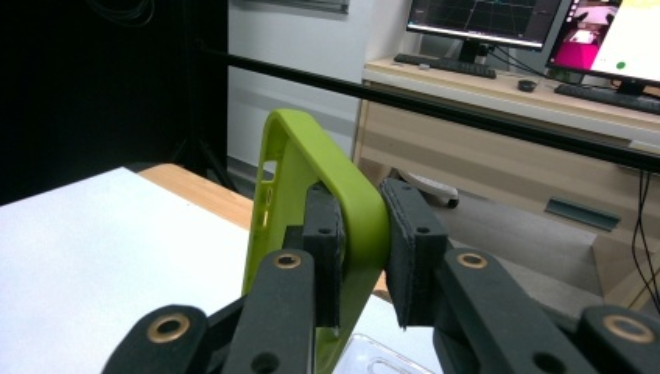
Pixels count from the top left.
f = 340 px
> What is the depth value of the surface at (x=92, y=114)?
approx. 1.305 m
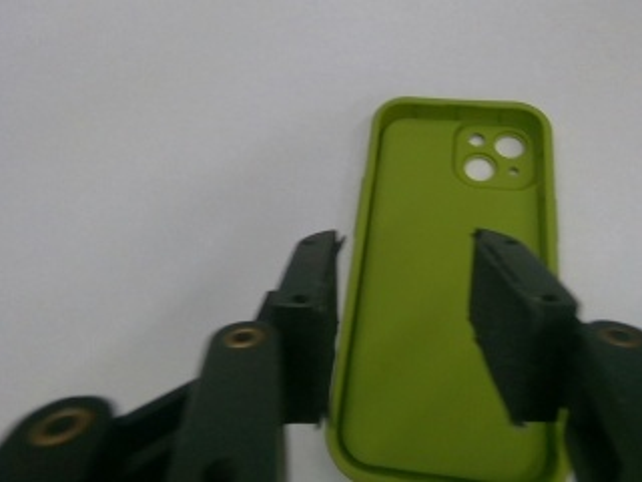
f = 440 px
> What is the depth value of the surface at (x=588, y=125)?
approx. 0.183 m
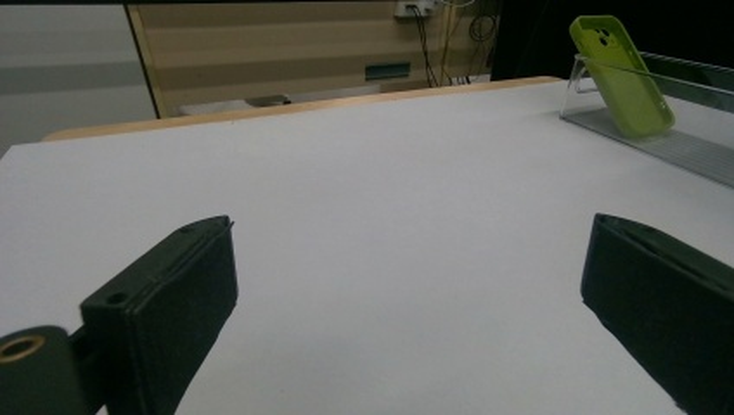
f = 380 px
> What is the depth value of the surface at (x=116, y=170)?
approx. 0.318 m
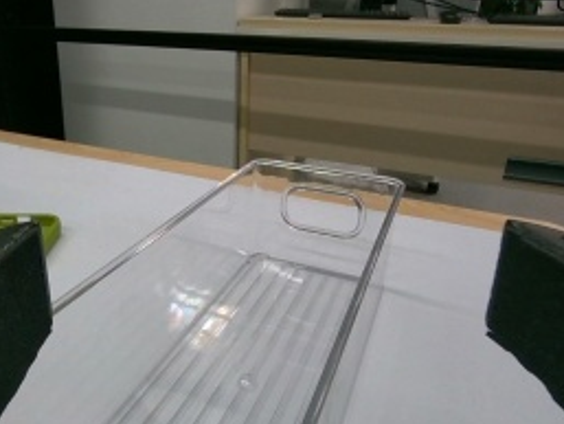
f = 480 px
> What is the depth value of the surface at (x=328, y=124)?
approx. 1.509 m
